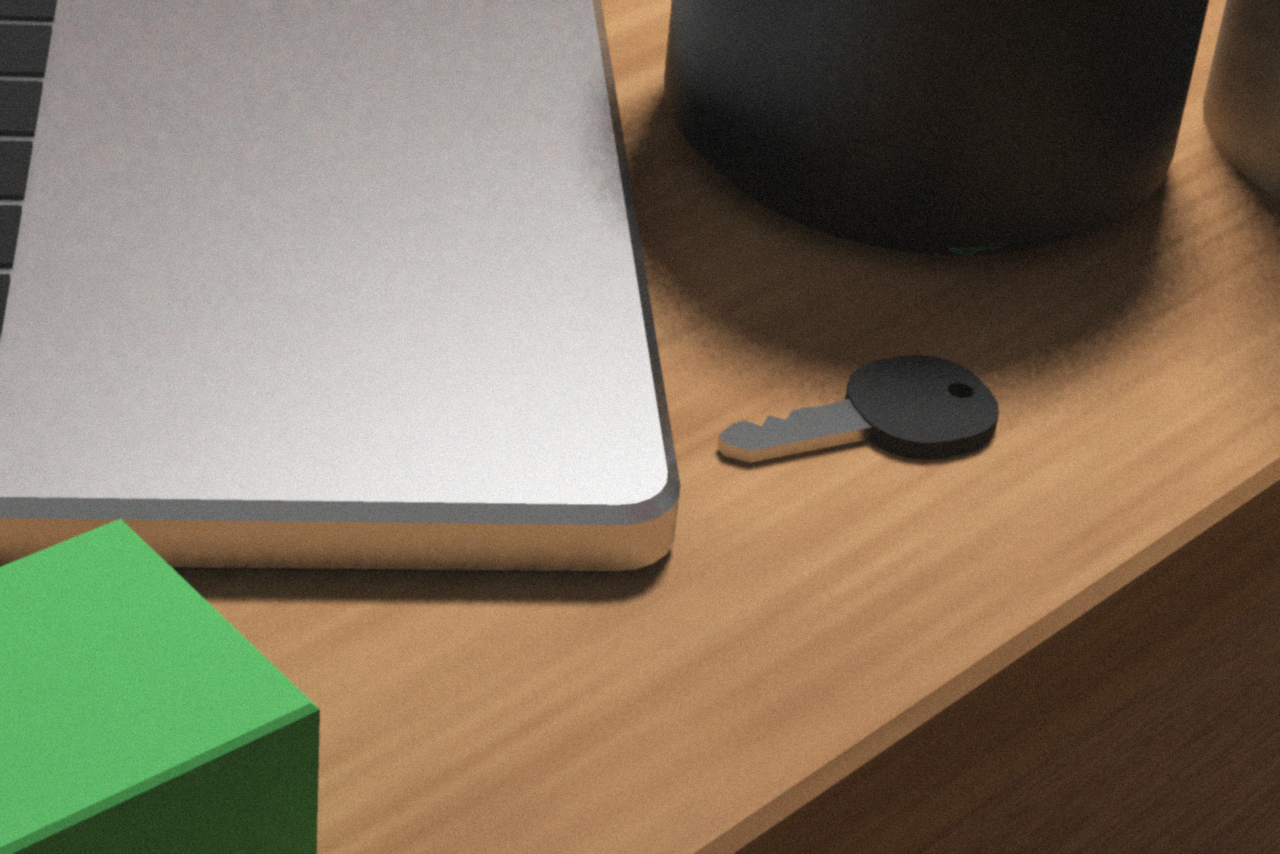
What's the depth of the key at (882, 414) in this frame?
Answer: Roughly 41 cm.
What's the depth of the spot at pixel (146, 335) in this frame?
Answer: Roughly 40 cm.
What's the depth of the spot at pixel (663, 475) in this frame?
Answer: Roughly 38 cm.
What's the depth of the spot at pixel (920, 553) in this frame?
Answer: Roughly 39 cm.
What's the depth of the spot at pixel (239, 369) in this frame?
Answer: Roughly 40 cm.
What's the depth of the spot at pixel (665, 71) in this frame?
Answer: Roughly 48 cm.
